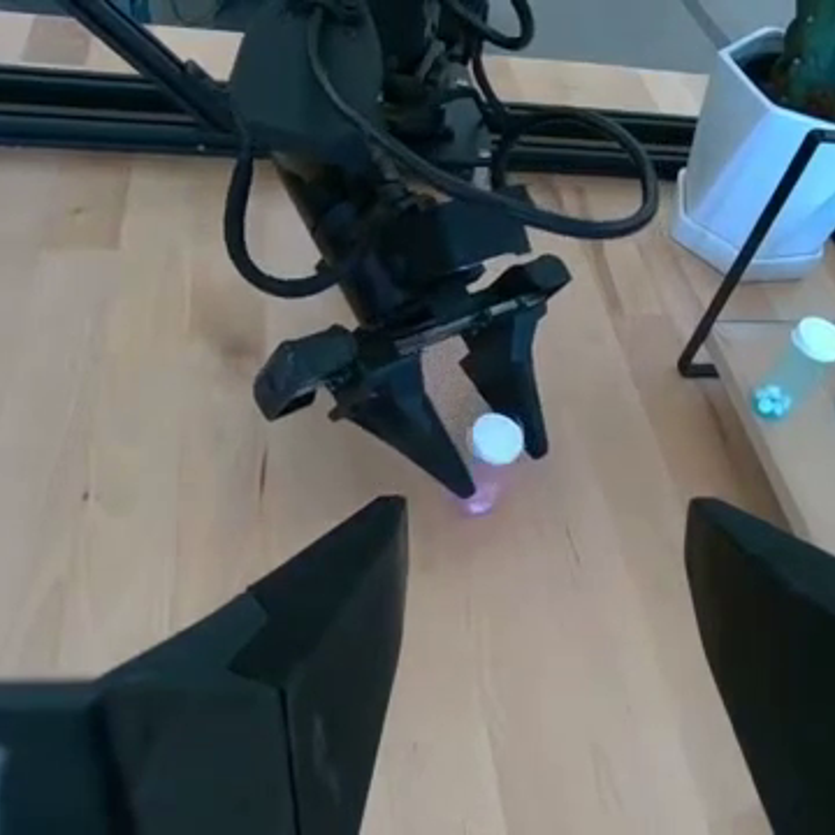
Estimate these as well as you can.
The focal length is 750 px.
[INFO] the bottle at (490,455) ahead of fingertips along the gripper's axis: 24 centimeters
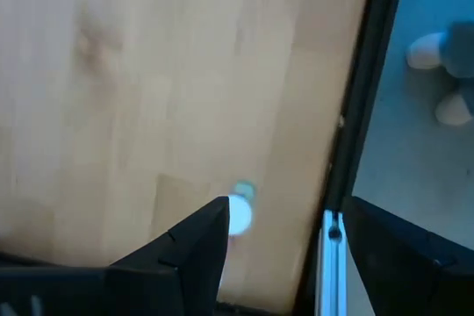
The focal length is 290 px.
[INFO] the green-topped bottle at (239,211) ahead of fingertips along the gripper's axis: 8 centimeters
